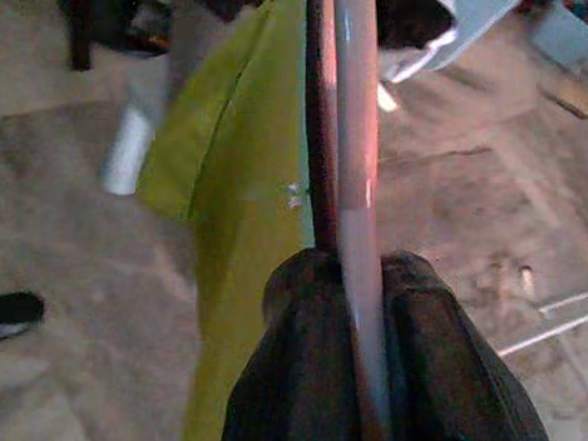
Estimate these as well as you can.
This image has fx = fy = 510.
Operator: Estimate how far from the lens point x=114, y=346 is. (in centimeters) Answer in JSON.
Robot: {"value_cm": 84.8}
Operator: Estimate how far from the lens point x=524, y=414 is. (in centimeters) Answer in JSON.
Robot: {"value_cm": 6.1}
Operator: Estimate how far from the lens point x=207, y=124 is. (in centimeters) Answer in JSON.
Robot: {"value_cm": 34.1}
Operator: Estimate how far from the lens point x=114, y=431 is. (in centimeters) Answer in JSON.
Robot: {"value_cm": 79.2}
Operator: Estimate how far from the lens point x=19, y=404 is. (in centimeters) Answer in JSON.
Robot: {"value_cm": 77.1}
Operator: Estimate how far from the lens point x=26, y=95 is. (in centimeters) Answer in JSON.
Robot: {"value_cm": 99.8}
